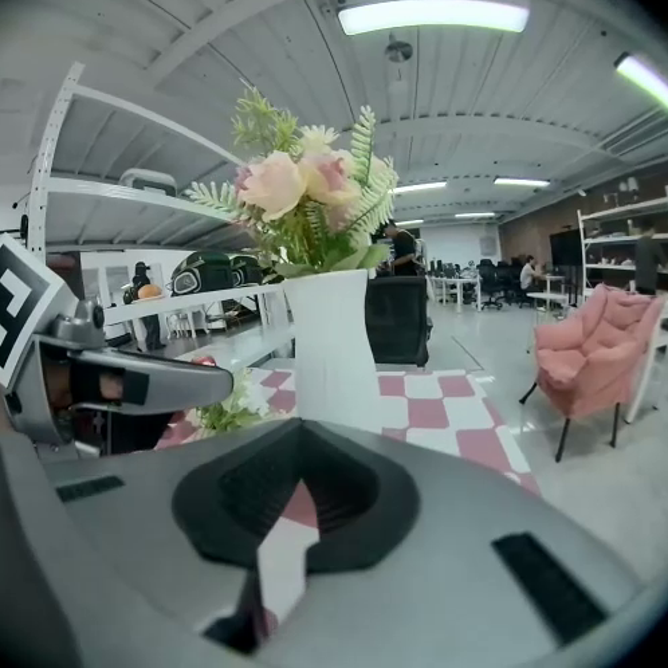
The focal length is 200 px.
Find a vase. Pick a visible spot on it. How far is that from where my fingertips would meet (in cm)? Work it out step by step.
Where the fingertips would meet: pixel (293, 418), depth ≈ 10.7 cm
Vase: pixel (334, 344), depth ≈ 16.2 cm
Forward = object depth - fingertip depth = 16.2 - 10.7 = 5.5 cm
Right of the fingertips ≈ 3.0 cm
Down from the fingertips ≈ -3.6 cm
Distance = sqrt(forward^2 + right^2 + down^2) = sqrt(5.5^2 + 3.0^2 + (-3.6)^2) = 7.2 cm
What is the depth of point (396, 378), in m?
0.424
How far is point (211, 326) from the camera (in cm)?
415.9
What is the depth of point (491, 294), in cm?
378.2
